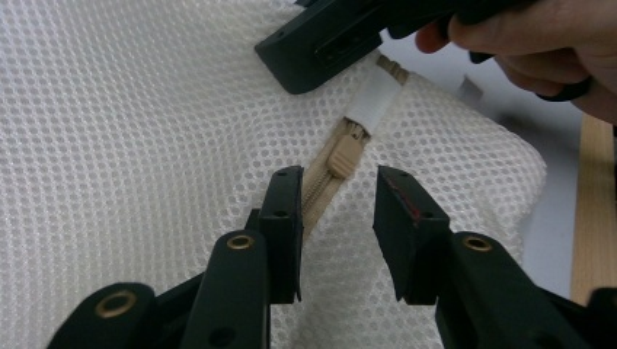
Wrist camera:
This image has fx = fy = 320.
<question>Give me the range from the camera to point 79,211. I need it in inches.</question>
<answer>About 4.9 in from the camera.</answer>
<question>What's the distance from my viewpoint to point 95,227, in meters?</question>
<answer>0.124 m from the camera.</answer>
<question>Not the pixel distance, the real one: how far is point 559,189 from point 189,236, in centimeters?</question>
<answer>Around 19.0 cm.</answer>
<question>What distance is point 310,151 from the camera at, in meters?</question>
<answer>Estimated at 0.130 m.</answer>
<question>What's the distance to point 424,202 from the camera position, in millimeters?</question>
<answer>75 mm, roughly.</answer>
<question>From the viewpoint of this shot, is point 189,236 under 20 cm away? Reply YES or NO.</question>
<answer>YES</answer>
